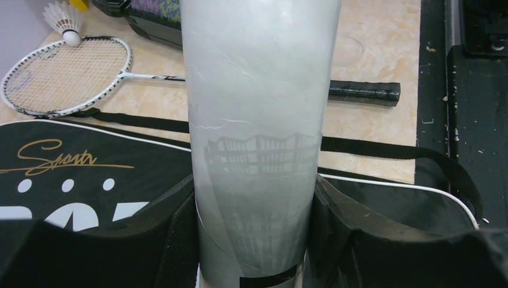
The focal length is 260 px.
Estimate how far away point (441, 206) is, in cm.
25.4
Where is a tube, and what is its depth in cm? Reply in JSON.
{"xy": [258, 42], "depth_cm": 7.5}
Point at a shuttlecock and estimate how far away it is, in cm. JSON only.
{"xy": [62, 16], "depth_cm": 48.4}
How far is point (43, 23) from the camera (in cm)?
53.1
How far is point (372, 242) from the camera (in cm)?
6.0
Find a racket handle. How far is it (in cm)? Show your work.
Pixel: (372, 93)
Opposite edges: (363, 103), (364, 82)
Size in the image = √((364 - 363)² + (103 - 82)²) = 21 px
Physical size ≈ 2.6 cm
Distance = focal length × physical size / size in the image = 260 × 2.6 / 21 = 32.2 cm
